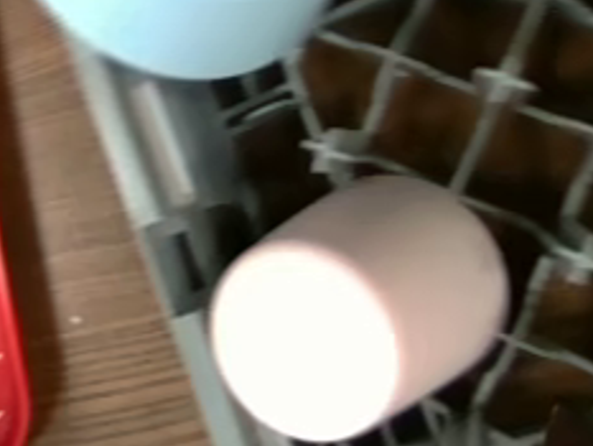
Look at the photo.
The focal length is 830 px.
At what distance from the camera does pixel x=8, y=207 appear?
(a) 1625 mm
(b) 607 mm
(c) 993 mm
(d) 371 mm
(d)
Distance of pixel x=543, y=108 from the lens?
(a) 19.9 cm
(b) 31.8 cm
(b)
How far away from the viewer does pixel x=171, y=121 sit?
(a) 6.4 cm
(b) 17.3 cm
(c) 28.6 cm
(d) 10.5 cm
(c)
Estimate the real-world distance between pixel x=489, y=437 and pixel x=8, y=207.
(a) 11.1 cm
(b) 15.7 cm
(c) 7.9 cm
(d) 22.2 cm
(d)
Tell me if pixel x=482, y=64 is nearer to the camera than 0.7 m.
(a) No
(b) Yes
(b)
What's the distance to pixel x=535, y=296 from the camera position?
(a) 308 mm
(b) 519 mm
(a)
